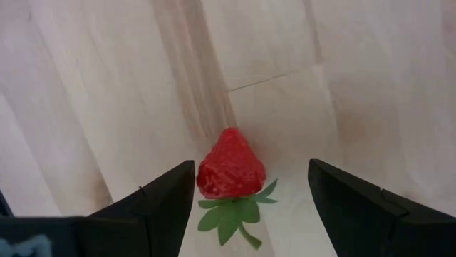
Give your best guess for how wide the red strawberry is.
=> Probably around 0.030 meters.
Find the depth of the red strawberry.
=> Estimated at 0.099 meters.
